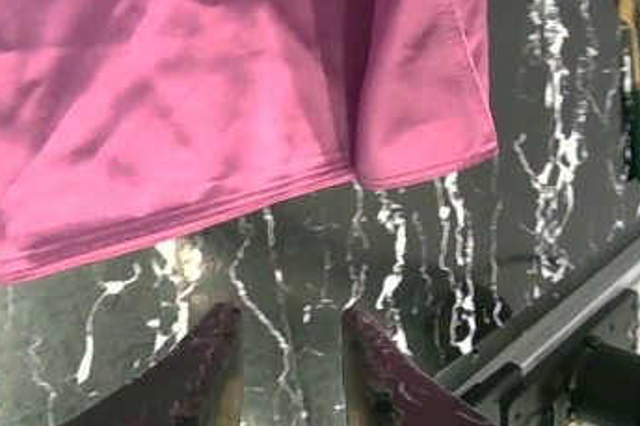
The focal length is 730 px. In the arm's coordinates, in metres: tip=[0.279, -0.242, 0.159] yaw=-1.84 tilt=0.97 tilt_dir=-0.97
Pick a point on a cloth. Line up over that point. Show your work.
Cloth: at (168, 17)
Where the gripper would land: (14, 222)
Error right in the image ~ 0.062 m
Error up in the image ~ 0.074 m
Image right, in the arm's axes = (cos(yaw), sin(yaw)) = (cos(-1.84), sin(-1.84)) = (-0.266, -0.964)
Image up, in the arm's axes = (-sin(yaw), cos(yaw)) = (0.964, -0.266)
Move = error right * image right + error up * image up = 0.062 * (-0.266, -0.964) + 0.074 * (0.964, -0.266) = (0.055, -0.079) m
Goal = tip + move = (0.279, -0.242) + (0.055, -0.079) = (0.334, -0.321) m
Distance to move = sqrt(0.055**2 + (-0.079)**2) = 0.096 m
Already lined up (within 0.02 m)? 0.096 >= 0.02, so no
